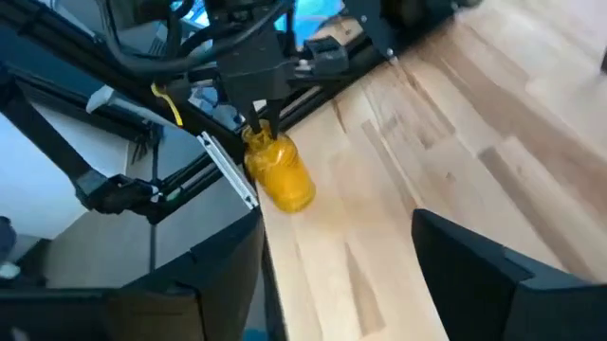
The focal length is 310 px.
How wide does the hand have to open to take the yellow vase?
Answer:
5.7 cm
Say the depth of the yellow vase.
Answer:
35.5 cm
